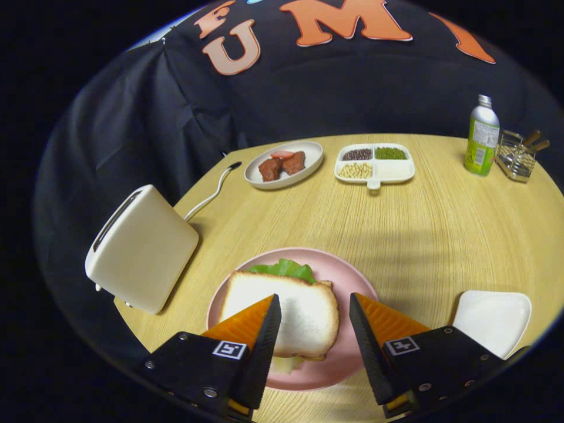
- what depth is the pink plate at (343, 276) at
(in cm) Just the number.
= 19.6
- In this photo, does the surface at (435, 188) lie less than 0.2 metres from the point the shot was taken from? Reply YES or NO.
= NO
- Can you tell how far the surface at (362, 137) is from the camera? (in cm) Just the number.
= 50.3
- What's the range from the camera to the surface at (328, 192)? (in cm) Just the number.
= 35.1
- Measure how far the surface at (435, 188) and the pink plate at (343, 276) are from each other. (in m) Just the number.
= 0.243
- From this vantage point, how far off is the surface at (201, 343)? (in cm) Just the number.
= 6.5
